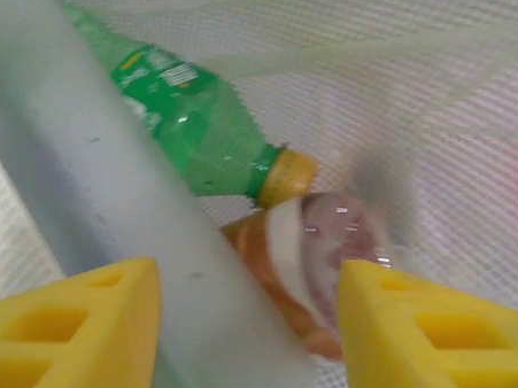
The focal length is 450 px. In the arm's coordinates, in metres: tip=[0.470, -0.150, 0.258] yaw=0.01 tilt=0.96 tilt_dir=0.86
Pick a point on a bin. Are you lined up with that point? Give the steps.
Bin: at (396, 40)
Where the gripper would land, going straight down: (166, 265)
Gap right in the picture ≈ 0.072 m
Gap up in the picture ≈ 0.073 m
Picture right, in the arm's axes = (cos(yaw), sin(yaw)) = (cos(0.01), sin(0.01)) = (1.000, 0.010)
Picture up, in the arm's axes = (-sin(yaw), cos(yaw)) = (-0.010, 1.000)
Move = gap right × picture right + gap up × picture up = 0.072 × (1.000, 0.010) + 0.073 × (-0.010, 1.000) = (0.071, 0.074) m
Target = tip + move = (0.470, -0.150) + (0.071, 0.074) = (0.541, -0.076) m
Distance to move = √(0.071² + 0.074²) = 0.103 m
Lined up (within 0.02 m)? 0.103 ≥ 0.02, so no
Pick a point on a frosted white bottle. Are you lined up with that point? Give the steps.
Frosted white bottle: at (87, 201)
Where the gripper would land, going straight down: (166, 265)
Gap right in the picture ≈ -0.016 m
Gap up in the picture ≈ 0.016 m
Picture right, in the arm's axes = (cos(yaw), sin(yaw)) = (cos(0.01), sin(0.01)) = (1.000, 0.010)
Picture up, in the arm's axes = (-sin(yaw), cos(yaw)) = (-0.010, 1.000)
Move = gap right × picture right + gap up × picture up = -0.016 × (1.000, 0.010) + 0.016 × (-0.010, 1.000) = (-0.016, 0.016) m
Target = tip + move = (0.470, -0.150) + (-0.016, 0.016) = (0.454, -0.134) m
Distance to move = √((-0.016)² + 0.016²) = 0.023 m
Lined up (within 0.02 m)? 0.023 ≥ 0.02, so no
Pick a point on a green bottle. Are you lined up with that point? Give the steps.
Green bottle: at (190, 126)
Where the gripper would land, going straight down: (166, 265)
Gap right in the picture ≈ 0.036 m
Gap up in the picture ≈ 0.048 m
Picture right, in the arm's axes = (cos(yaw), sin(yaw)) = (cos(0.01), sin(0.01)) = (1.000, 0.010)
Picture up, in the arm's axes = (-sin(yaw), cos(yaw)) = (-0.010, 1.000)
Move = gap right × picture right + gap up × picture up = 0.036 × (1.000, 0.010) + 0.048 × (-0.010, 1.000) = (0.036, 0.048) m
Target = tip + move = (0.470, -0.150) + (0.036, 0.048) = (0.506, -0.102) m
Distance to move = √(0.036² + 0.048²) = 0.060 m
Lined up (within 0.02 m)? 0.060 ≥ 0.02, so no
